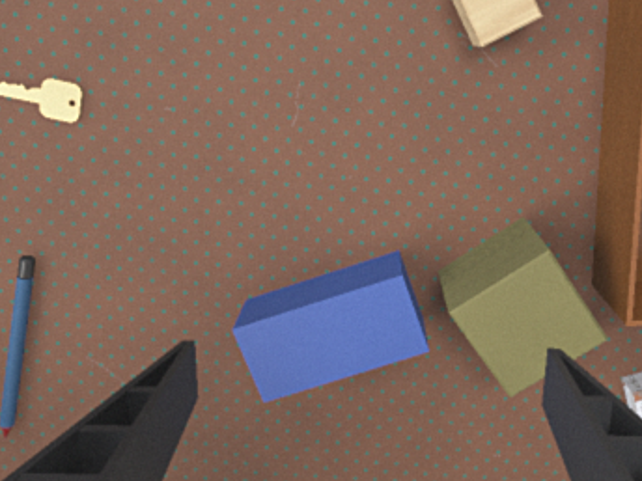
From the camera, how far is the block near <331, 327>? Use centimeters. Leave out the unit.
35.6

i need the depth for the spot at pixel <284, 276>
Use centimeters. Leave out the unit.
39.1

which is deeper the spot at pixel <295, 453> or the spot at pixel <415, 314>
spot at pixel <295, 453>

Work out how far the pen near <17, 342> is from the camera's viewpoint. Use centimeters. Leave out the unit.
40.9

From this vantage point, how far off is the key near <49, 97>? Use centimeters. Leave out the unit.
36.3

